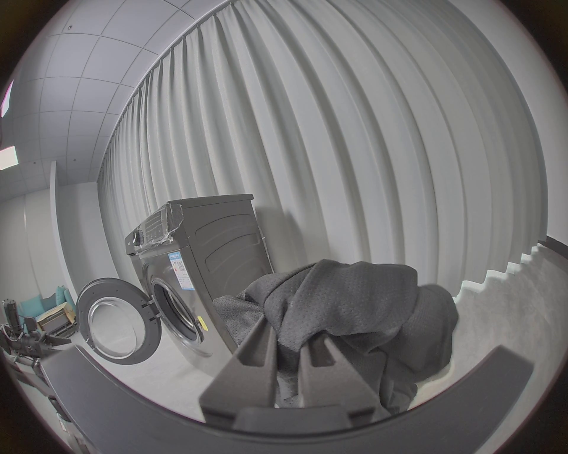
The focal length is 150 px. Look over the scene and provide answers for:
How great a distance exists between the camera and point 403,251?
66.1cm

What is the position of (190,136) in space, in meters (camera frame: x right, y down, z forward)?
(-0.669, -0.642, 0.887)

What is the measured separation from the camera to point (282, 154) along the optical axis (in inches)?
28.28

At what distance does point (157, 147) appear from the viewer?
104.6cm

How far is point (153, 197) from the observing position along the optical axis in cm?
117.1

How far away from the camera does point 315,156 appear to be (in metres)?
0.729

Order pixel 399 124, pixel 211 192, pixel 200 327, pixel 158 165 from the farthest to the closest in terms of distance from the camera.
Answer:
pixel 158 165
pixel 211 192
pixel 399 124
pixel 200 327

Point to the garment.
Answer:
[350, 302]

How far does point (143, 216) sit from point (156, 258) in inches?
56.52

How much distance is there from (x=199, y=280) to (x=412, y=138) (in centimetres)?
98.1

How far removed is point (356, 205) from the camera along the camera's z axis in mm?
685

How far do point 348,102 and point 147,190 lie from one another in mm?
1749

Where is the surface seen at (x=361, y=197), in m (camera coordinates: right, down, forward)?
(0.375, -0.144, 0.701)

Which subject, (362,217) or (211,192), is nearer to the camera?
(362,217)

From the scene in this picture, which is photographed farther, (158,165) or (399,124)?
(158,165)

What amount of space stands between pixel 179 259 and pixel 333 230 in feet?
2.267

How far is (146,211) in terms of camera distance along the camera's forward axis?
1.241 meters

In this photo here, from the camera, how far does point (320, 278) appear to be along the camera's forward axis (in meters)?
0.080
